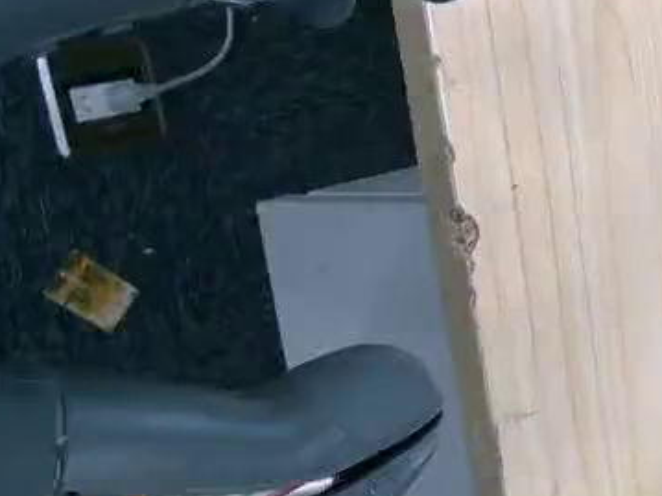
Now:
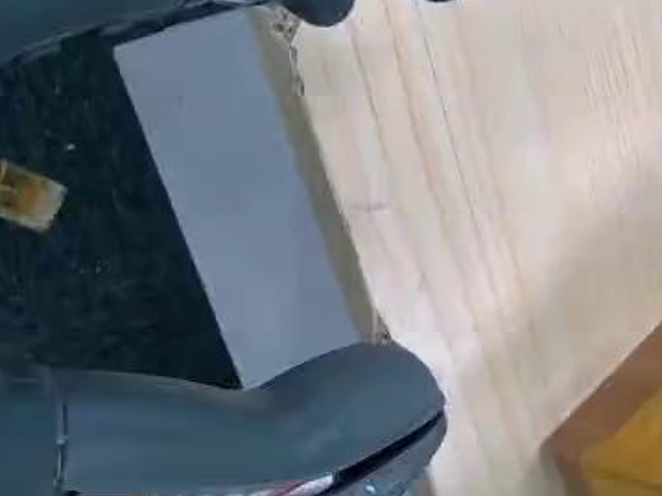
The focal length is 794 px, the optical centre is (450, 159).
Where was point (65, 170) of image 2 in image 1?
[139, 273]
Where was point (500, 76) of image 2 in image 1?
[641, 290]
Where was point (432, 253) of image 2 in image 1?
[565, 462]
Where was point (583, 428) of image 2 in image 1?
out of view
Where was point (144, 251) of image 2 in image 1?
[200, 362]
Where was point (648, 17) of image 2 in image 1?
out of view
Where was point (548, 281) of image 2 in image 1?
out of view
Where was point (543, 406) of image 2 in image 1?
out of view
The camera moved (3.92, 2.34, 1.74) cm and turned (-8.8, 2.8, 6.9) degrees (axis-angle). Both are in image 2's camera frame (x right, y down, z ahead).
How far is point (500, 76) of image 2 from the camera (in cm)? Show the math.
In image 1: (641, 290)
Lens distortion: small
Corrected for the turn = (641, 290) rotated by (8.8, -2.8, -6.9) degrees = (605, 145)
Shift in x = 605 − 500 = 105 px
Pixels from centre = 605 − 450 = 155 px
Depth = (focal length × move right − pixels from centre × move ahead) / shift = (794 × 3.92 − 155 × 1.74) / 105 = (3112.48 − 269.7) / 105 = 2842.78 / 105 = 27.1 cm
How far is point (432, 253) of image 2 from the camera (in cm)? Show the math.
In image 1: (565, 462)
Lens distortion: small
Corrected for the turn = (565, 462) rotated by (8.8, -2.8, -6.9) degrees = (548, 315)
Shift in x = 548 − 432 = 116 px
Pixels from centre = 548 − 450 = 98 px
Depth = (focal length × move right − pixels from centre × move ahead) / shift = (794 × 3.92 − 98 × 1.74) / 116 = (3112.48 − 170.52) / 116 = 2941.96 / 116 = 25.4 cm
